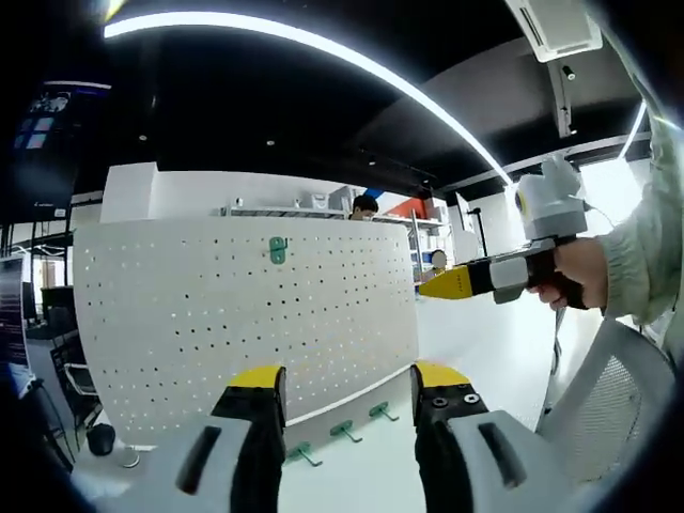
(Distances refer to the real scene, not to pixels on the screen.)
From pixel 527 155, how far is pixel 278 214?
501.4 cm

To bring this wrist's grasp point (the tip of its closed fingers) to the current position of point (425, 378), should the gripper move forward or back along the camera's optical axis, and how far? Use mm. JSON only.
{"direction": "back", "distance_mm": 33}

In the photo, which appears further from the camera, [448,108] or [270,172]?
[270,172]

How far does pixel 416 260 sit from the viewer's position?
3.768 metres

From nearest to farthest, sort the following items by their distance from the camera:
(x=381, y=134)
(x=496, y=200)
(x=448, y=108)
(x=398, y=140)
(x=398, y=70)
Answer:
(x=398, y=70) < (x=448, y=108) < (x=381, y=134) < (x=398, y=140) < (x=496, y=200)

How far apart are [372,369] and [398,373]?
0.092 meters

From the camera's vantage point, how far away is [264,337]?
327 mm

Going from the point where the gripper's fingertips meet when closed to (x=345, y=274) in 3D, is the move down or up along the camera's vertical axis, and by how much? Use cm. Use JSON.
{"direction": "up", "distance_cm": 2.6}

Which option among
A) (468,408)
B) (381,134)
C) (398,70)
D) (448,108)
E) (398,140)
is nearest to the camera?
(468,408)

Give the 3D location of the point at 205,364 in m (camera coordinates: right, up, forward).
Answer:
(-0.210, -0.154, 0.263)

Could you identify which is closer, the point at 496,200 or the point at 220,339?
the point at 220,339

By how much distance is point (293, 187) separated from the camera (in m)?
3.148

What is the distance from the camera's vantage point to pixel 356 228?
467mm

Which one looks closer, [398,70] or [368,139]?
[398,70]

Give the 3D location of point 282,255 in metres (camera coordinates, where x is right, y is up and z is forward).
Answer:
(-0.105, 0.009, 0.361)

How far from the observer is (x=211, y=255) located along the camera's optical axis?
0.291 metres

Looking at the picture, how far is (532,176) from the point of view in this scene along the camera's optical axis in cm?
14.4

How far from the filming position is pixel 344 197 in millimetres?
3034

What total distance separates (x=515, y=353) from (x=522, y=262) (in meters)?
0.468

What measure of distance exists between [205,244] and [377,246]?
0.349m

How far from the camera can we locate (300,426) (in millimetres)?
316

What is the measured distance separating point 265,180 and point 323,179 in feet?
3.078

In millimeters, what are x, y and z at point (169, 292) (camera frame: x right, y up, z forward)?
(-251, -44, 247)

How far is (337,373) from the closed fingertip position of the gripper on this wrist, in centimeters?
32.1

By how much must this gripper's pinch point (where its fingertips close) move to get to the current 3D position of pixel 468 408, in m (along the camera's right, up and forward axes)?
(0.049, -0.005, -0.061)

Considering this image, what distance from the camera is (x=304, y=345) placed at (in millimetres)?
367

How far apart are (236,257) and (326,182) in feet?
11.323
